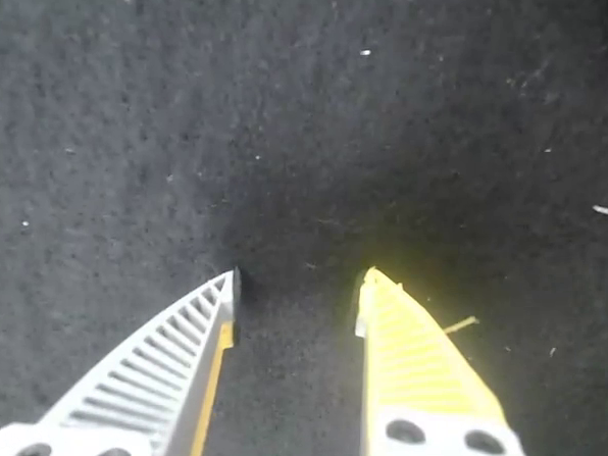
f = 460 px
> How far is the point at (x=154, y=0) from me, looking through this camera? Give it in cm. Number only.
9.5
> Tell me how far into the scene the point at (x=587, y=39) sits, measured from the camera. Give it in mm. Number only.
101
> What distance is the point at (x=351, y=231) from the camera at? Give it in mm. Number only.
117
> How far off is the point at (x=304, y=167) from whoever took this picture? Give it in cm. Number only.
11.0
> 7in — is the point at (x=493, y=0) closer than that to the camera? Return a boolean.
True
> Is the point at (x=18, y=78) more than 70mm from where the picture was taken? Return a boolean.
True
